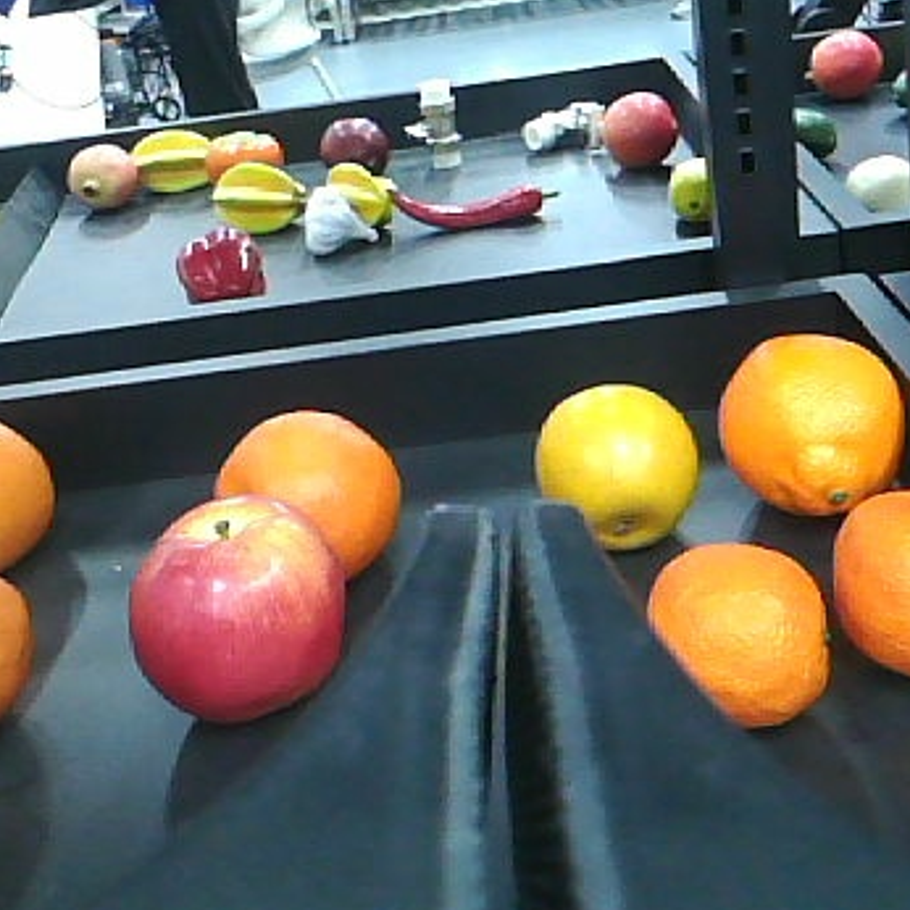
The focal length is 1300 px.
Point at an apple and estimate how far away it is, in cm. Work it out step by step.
Location: (240, 593)
Edges: (238, 498), (238, 721)
Apparent size = 721 − 498 = 223 px
True size ≈ 9.8 cm
Depth = focal length × true size / apparent size = 1300 × 9.8 / 223 = 57.1 cm
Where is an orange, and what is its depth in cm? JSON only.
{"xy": [737, 608], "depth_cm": 51.9}
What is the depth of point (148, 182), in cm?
156.8
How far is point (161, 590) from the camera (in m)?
0.57
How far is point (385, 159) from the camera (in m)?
1.50
